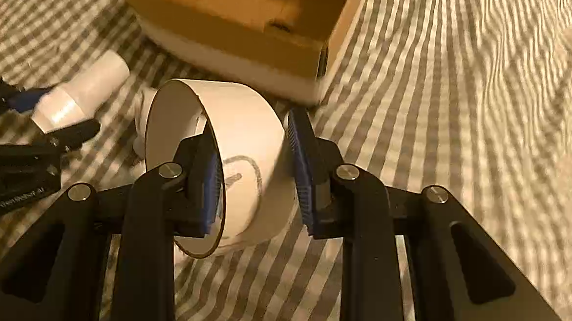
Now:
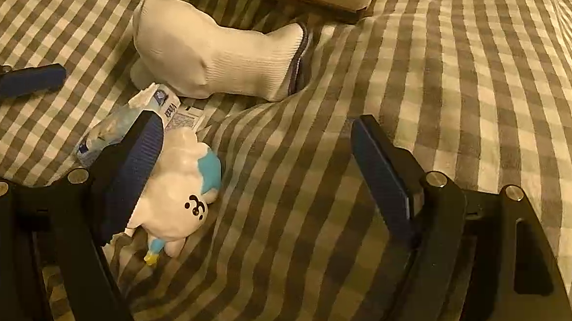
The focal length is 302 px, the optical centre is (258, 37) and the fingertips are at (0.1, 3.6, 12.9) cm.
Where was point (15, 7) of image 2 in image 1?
[41, 80]
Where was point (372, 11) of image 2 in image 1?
[327, 101]
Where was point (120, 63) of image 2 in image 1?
[125, 135]
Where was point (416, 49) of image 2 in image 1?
[345, 138]
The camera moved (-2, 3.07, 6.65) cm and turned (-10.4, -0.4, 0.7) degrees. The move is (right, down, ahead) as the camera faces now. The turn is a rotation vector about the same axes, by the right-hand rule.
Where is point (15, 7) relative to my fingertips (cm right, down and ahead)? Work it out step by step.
In image 1: (41, 80)
Lens distortion: too large to triangulate
Depth by eye ≈ 20.3 cm
Right of the camera ≈ -21.6 cm
Down from the camera ≈ -2.7 cm
From the fingertips = (right, down, depth) − fingertips = (-21.6, -2.7, 20.3) − (0.1, 3.6, 12.9) = (-21.7, -6.3, 7.4) cm
Would the fingertips close on that exact spot? no
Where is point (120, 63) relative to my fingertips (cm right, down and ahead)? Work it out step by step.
In image 1: (125, 135)
Lens distortion: too large to triangulate
Depth by eye ≈ 24.5 cm
Right of the camera ≈ -12.1 cm
Down from the camera ≈ 2.3 cm
From the fingertips = (right, down, depth) − fingertips = (-12.1, 2.3, 24.5) − (0.1, 3.6, 12.9) = (-12.2, -1.3, 11.6) cm
Would the fingertips close on that exact spot? no
